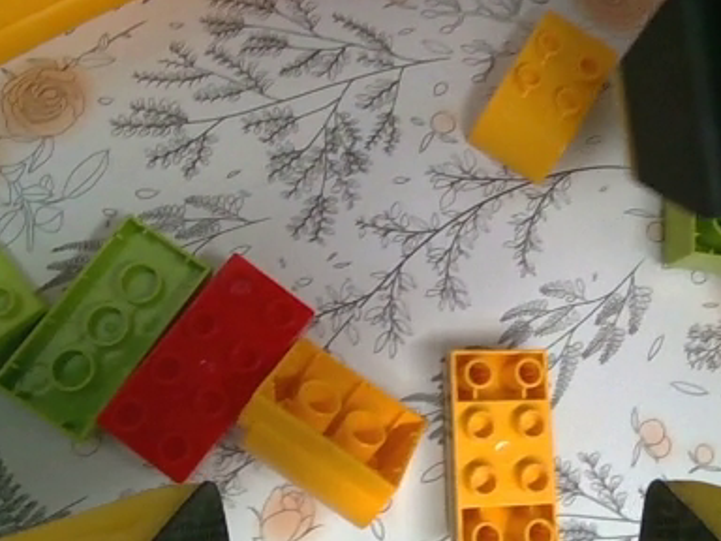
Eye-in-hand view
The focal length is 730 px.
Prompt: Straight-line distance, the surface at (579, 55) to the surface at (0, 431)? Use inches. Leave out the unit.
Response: 9

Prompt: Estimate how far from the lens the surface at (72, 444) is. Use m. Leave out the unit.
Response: 0.23

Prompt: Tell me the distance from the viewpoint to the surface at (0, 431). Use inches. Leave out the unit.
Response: 9

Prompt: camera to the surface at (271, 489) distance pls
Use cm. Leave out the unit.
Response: 23

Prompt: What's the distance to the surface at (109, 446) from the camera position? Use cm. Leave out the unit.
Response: 23

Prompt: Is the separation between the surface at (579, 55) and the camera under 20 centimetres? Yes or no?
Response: No

